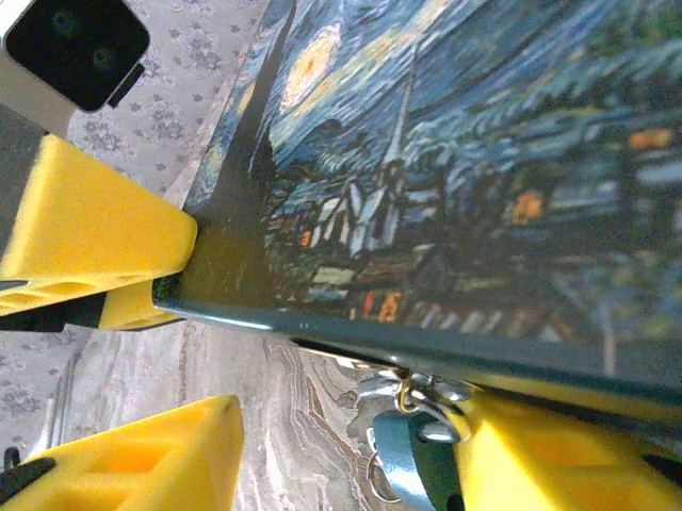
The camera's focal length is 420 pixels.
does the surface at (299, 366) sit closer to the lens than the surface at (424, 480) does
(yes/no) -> No.
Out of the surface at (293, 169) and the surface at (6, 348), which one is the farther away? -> The surface at (6, 348).
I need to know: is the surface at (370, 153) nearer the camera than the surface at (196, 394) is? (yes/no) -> Yes.
